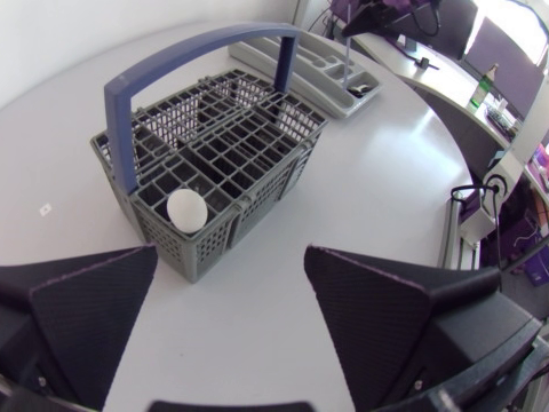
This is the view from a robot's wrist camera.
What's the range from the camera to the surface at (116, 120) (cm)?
13.0 cm, roughly.
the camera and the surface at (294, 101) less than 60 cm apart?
Yep.
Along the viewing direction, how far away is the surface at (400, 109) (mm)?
635 mm.
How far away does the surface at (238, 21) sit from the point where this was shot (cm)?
Depth: 87.8 cm.
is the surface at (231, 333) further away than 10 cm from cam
Yep.
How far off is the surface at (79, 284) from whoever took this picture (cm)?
Around 4.7 cm.
